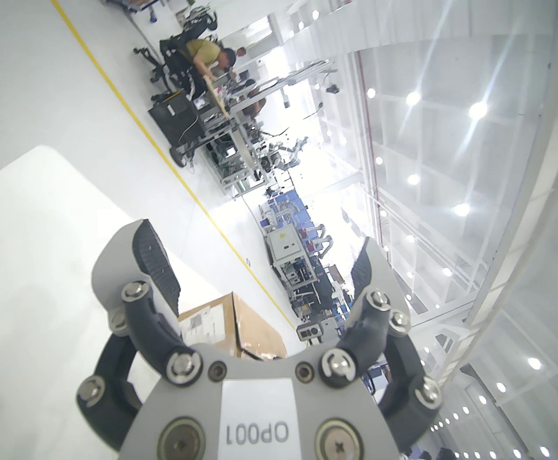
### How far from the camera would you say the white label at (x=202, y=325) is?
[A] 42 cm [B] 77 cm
[A]

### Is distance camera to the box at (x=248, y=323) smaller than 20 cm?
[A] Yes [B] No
[B]

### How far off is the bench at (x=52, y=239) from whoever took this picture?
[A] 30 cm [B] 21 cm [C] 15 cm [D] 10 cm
[A]

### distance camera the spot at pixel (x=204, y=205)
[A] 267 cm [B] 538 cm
[A]

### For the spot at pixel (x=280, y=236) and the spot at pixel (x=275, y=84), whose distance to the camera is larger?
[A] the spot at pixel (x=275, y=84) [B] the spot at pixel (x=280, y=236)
[B]

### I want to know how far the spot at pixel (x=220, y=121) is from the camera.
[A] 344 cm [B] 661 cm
[A]

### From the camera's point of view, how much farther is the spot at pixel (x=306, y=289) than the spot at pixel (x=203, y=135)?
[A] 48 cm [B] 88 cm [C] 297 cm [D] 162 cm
[C]

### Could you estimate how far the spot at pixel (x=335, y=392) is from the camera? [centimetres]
5 cm

